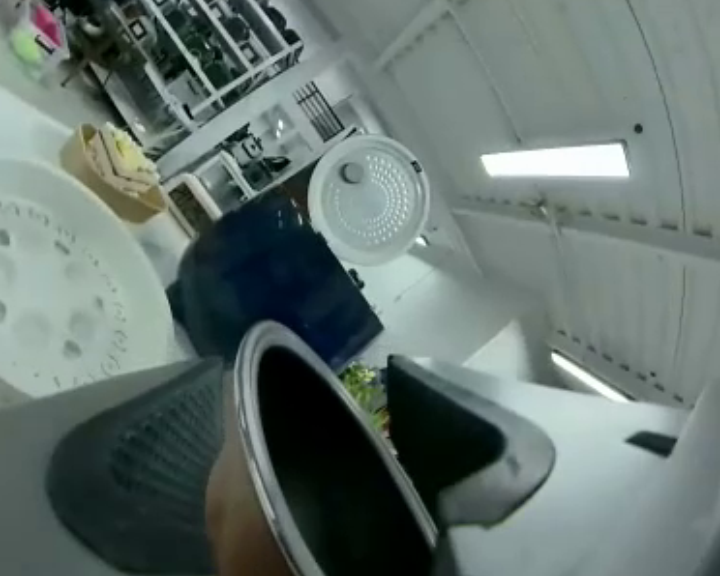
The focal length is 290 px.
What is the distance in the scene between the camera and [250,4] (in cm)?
182.1

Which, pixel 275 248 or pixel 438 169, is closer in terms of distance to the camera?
pixel 275 248

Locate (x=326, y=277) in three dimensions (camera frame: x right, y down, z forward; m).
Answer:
(-0.038, -0.011, 0.332)

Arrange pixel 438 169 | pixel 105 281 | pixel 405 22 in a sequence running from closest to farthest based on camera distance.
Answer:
pixel 105 281, pixel 405 22, pixel 438 169

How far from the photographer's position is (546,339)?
3958 millimetres

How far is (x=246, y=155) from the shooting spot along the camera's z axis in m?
6.177

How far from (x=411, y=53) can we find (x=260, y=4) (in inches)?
64.86

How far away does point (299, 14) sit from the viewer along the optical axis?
12.204ft

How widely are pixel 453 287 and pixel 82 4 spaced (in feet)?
18.784

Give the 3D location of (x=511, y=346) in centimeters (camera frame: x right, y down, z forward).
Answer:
(194.9, 80.4, 374.7)

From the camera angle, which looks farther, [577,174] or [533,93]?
[533,93]

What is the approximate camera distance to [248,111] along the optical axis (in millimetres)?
2541

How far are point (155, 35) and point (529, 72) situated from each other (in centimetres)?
344.8

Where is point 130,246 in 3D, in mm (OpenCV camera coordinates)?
(-236, -33, 245)

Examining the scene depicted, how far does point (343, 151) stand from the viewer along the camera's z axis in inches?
20.67

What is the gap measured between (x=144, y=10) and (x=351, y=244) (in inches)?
148.95

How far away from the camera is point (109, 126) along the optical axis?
253 millimetres

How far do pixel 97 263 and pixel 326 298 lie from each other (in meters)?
0.250

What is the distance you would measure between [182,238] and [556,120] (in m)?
2.450

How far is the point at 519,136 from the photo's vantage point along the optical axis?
215.8cm

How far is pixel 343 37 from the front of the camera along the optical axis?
2.526 metres

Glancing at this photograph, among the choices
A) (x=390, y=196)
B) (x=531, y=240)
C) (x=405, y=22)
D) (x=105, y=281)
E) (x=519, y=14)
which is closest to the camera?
(x=105, y=281)

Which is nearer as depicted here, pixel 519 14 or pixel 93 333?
pixel 93 333
